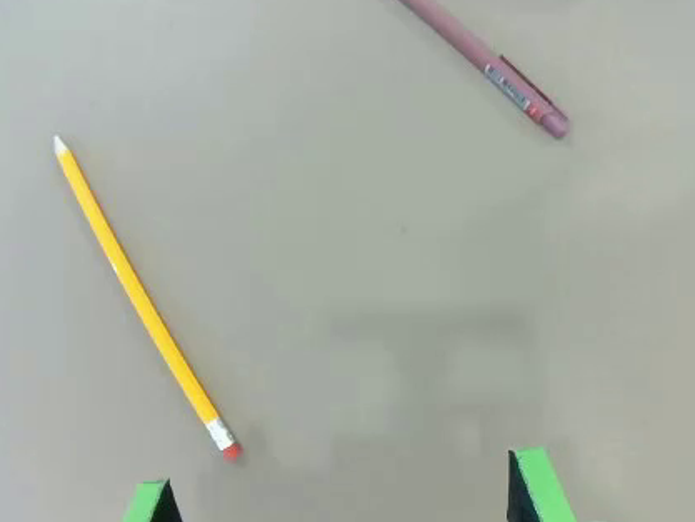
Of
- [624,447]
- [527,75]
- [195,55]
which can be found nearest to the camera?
[624,447]

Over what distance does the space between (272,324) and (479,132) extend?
0.12 meters

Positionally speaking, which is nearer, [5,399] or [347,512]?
[347,512]

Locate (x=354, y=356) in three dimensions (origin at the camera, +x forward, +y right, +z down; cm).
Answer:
(25.0, 0.3, 3.9)

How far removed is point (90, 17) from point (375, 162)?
18.7cm

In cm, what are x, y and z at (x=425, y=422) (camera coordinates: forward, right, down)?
(24.1, 3.2, 6.6)

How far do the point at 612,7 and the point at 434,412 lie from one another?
0.21 m

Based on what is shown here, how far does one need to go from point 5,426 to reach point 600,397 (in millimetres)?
284

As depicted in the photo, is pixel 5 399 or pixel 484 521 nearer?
pixel 484 521

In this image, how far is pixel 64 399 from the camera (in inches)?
10.43

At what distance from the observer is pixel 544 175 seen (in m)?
0.25

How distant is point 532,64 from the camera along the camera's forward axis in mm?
262

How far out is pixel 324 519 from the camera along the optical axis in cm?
23.9

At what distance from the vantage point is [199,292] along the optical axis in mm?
264

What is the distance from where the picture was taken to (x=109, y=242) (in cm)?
26.7

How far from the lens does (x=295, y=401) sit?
25.0 centimetres

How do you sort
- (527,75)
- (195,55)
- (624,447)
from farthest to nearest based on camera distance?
(195,55), (527,75), (624,447)

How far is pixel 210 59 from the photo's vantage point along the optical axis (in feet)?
0.94

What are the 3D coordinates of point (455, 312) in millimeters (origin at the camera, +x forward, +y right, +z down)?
(247, 45, 21)

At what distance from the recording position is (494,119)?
25.9 cm

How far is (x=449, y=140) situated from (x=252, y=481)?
0.17 m

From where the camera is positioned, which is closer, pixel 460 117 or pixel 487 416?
pixel 487 416

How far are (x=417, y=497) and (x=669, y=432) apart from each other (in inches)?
4.40
